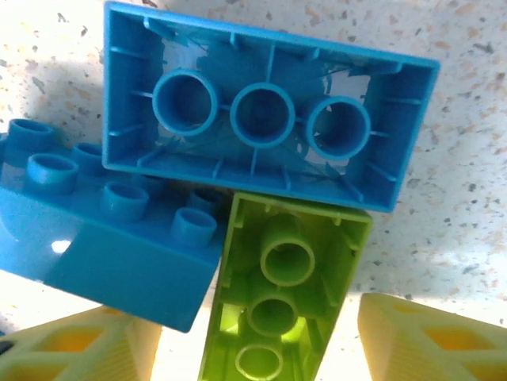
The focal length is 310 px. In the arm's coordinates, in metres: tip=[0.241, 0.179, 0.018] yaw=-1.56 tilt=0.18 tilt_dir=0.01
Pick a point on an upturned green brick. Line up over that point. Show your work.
Upturned green brick: at (277, 293)
Spot straight below the gripper: (259, 309)
Gap right in the image ≈ 0.004 m
Gap up in the image ≈ 0.013 m
Image right, in the arm's axes = (cos(yaw), sin(yaw)) = (cos(-1.56), sin(-1.56)) = (0.011, -1.000)
Image up, in the arm's axes = (-sin(yaw), cos(yaw)) = (1.000, 0.011)
Move = gap right × image right + gap up × image up = 0.004 × (0.011, -1.000) + 0.013 × (1.000, 0.011) = (0.013, -0.004) m
Target = tip + move = (0.241, 0.179) + (0.013, -0.004) = (0.254, 0.175) m
Length of the move = √(0.013² + (-0.004)²) = 0.014 m
Lined up to begin with (within 0.02 m)? 0.014 < 0.02, so yes
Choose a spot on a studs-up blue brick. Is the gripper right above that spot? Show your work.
Studs-up blue brick: at (104, 237)
Spot straight below the gripper: (259, 309)
Gap right in the image ≈ -0.032 m
Gap up in the image ≈ 0.033 m
Image right, in the arm's axes = (cos(yaw), sin(yaw)) = (cos(-1.56), sin(-1.56)) = (0.011, -1.000)
Image up, in the arm's axes = (-sin(yaw), cos(yaw)) = (1.000, 0.011)
Move = gap right × image right + gap up × image up = -0.032 × (0.011, -1.000) + 0.033 × (1.000, 0.011) = (0.033, 0.032) m
Target = tip + move = (0.241, 0.179) + (0.033, 0.032) = (0.274, 0.211) m
Length of the move = √(0.033² + 0.032²) = 0.046 m
Lined up (within 0.02 m)? 0.046 ≥ 0.02, so no
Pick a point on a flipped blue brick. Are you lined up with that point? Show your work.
Flipped blue brick: at (269, 119)
Spot straight below the gripper: (259, 309)
Gap right in the image ≈ 0.004 m
Gap up in the image ≈ 0.055 m
Image right, in the arm's axes = (cos(yaw), sin(yaw)) = (cos(-1.56), sin(-1.56)) = (0.011, -1.000)
Image up, in the arm's axes = (-sin(yaw), cos(yaw)) = (1.000, 0.011)
Move = gap right × image right + gap up × image up = 0.004 × (0.011, -1.000) + 0.055 × (1.000, 0.011) = (0.055, -0.003) m
Target = tip + move = (0.241, 0.179) + (0.055, -0.003) = (0.296, 0.176) m
Length of the move = √(0.055² + (-0.003)²) = 0.055 m
Lined up (within 0.02 m)? 0.055 ≥ 0.02, so no
